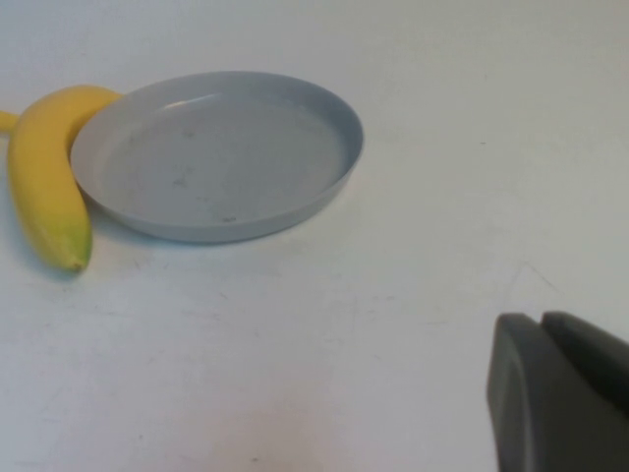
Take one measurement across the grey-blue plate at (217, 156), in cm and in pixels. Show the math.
True size ≈ 16.4 cm
Edge pixels: (71, 157), (358, 157)
Size in the image = 358 − 71 = 287 px
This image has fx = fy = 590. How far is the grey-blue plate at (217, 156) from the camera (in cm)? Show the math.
Depth = focal length × true size ÷ size in the image = 590 × 16.4 ÷ 287 = 33.7 cm
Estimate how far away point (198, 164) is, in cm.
36.0
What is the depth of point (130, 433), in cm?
23.2
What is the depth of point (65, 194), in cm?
30.2
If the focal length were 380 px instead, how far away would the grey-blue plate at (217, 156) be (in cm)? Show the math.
Depth = focal length × true size ÷ size in the image = 380 × 16.4 ÷ 287 = 21.7 cm
